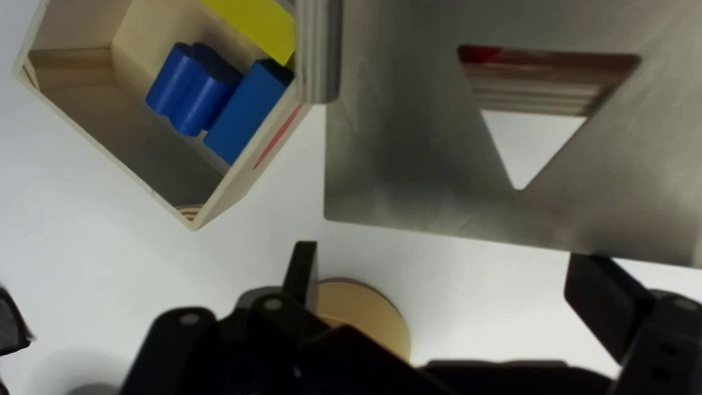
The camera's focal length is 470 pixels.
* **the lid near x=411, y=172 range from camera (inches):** 5.5
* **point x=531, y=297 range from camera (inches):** 11.7
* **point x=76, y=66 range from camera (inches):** 11.1
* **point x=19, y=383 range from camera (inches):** 17.4
